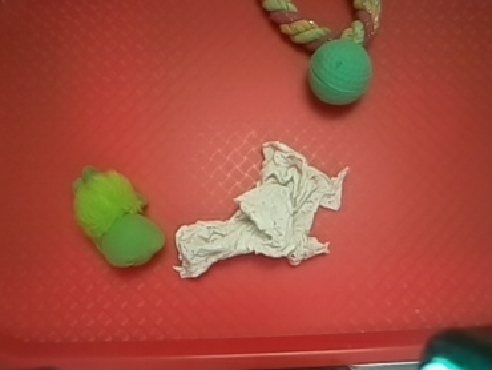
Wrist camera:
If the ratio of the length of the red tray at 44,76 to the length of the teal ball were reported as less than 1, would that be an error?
yes
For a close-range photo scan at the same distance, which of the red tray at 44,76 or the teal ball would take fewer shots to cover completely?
the teal ball
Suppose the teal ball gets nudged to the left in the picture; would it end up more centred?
yes
